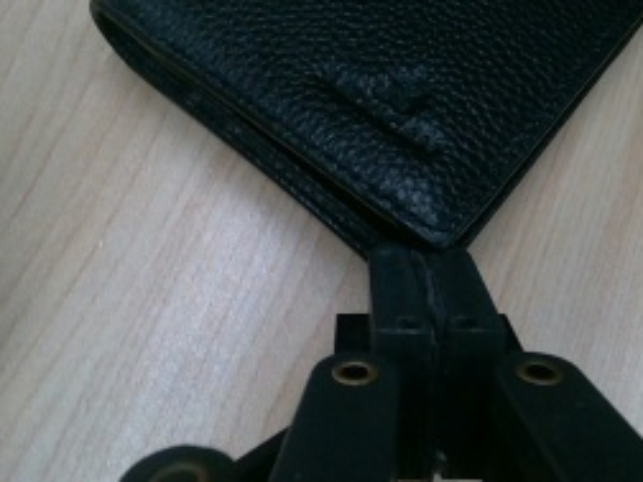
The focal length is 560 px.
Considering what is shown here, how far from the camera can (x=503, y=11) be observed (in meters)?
0.128

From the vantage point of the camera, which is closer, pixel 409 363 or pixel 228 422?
pixel 409 363

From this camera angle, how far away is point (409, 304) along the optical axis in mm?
81

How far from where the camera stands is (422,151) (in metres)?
0.113

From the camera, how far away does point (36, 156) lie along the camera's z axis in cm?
12.5

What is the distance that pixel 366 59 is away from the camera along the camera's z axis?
119 millimetres

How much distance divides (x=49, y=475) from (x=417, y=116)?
100 mm

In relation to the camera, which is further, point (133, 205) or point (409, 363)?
point (133, 205)

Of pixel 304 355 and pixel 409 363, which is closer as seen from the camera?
pixel 409 363

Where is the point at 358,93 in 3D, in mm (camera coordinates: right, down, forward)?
(8, -31, 116)

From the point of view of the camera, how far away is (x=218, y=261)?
0.121m

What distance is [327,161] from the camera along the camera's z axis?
11.2 centimetres

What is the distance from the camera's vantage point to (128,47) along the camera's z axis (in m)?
0.125

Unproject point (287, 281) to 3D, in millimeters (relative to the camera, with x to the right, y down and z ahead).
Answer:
(-7, 9, 120)

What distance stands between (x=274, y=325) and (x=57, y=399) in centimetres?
4.4

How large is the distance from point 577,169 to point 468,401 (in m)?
0.082

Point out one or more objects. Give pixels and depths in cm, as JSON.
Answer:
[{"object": "bench", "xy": [133, 317], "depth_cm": 11.6}]

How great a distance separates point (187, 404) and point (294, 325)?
2.6cm
